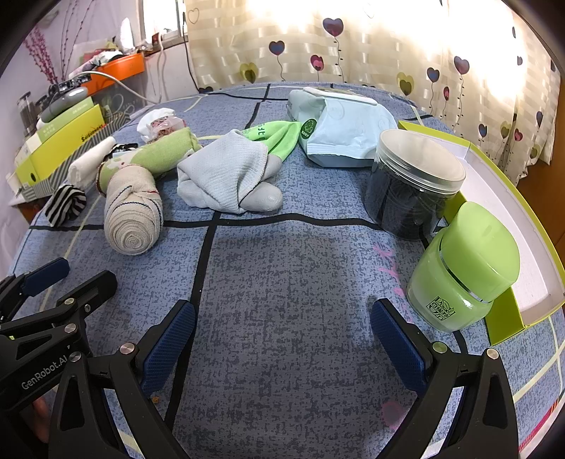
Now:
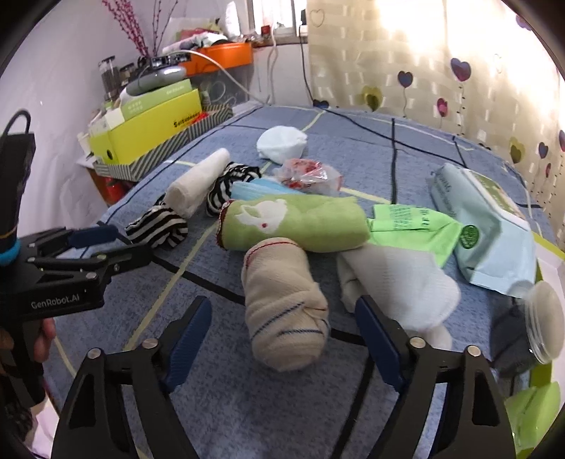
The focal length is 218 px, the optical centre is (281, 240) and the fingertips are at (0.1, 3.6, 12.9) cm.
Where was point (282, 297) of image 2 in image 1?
[118, 188]
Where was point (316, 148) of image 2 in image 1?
[188, 120]
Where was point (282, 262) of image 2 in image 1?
[125, 173]
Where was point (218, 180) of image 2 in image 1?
[105, 158]
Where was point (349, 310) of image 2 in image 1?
[187, 203]
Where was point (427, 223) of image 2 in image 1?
[262, 131]
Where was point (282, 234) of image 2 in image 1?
[131, 163]
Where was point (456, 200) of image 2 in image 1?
[295, 109]
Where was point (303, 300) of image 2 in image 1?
[131, 185]
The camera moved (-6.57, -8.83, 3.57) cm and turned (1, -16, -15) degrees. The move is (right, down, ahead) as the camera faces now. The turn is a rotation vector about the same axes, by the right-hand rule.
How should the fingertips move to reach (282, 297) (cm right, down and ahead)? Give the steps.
Same point in image 1: (118, 188)
Lens distortion: too large to triangulate
Depth by eye ≈ 11.1 cm
Right of the camera = (x - centre x) * depth / focal length = (282 - 281) * 11.1 / 218 = 0.1 cm
Down from the camera = (y - centre y) * depth / focal length = (297 - 240) * 11.1 / 218 = 2.9 cm
Offset = (right, down, depth) - fingertips = (0.1, 2.9, 11.1) - (0.1, 3.6, 12.9) = (0.0, -0.7, -1.8) cm
Is that point where the fingertips would close? maybe
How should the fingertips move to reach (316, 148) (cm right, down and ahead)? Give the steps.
Same point in image 1: (188, 120)
Lens distortion: too large to triangulate
Depth by eye ≈ 31.2 cm
Right of the camera ≈ 5.3 cm
Down from the camera ≈ -14.2 cm
Offset = (right, down, depth) - fingertips = (5.3, -14.2, 31.2) - (0.1, 3.6, 12.9) = (5.2, -17.8, 18.3) cm
Is that point where the fingertips would close? no
